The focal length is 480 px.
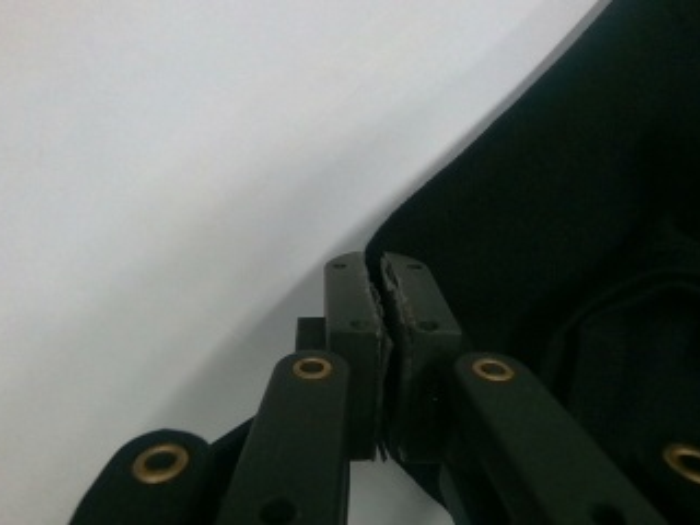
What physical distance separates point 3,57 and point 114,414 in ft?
0.52

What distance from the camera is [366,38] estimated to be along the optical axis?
0.633 ft

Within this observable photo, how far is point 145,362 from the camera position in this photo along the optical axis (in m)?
0.14

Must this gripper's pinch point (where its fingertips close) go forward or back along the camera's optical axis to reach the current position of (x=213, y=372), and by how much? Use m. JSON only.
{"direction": "forward", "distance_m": 0.028}

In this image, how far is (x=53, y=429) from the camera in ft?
0.44

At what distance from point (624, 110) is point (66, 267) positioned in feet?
0.69

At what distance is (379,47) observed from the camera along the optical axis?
19.1cm

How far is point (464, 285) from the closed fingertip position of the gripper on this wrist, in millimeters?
46

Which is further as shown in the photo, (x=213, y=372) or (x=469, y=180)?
(x=469, y=180)

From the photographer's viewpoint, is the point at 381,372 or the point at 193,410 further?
the point at 193,410

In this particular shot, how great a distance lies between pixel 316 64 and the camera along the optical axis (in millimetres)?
188

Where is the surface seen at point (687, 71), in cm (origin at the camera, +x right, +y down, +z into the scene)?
(13.5, -7.6, 19.4)

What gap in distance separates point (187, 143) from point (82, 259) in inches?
2.18

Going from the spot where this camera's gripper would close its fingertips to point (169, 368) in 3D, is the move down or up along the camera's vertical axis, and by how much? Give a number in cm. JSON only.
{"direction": "down", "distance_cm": 2.5}

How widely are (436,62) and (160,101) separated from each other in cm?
10.9

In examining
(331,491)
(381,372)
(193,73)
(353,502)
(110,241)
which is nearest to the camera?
(331,491)

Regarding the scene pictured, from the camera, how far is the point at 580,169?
17.4cm

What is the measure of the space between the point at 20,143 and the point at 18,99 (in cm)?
2.2

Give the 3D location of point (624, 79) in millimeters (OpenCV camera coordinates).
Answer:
(107, -72, 189)

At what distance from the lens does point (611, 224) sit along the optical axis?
16.8cm

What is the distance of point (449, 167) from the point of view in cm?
16.9

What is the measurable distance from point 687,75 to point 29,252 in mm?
256

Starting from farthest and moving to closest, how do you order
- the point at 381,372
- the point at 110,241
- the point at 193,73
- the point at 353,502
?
the point at 193,73, the point at 110,241, the point at 353,502, the point at 381,372

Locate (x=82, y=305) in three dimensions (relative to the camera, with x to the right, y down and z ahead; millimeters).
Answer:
(-87, 14, 149)

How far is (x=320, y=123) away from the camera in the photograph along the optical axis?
17.7cm

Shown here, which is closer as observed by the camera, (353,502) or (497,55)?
(353,502)

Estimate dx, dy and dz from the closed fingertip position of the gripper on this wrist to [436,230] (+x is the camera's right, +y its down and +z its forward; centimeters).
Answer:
(2.3, -1.8, 4.4)
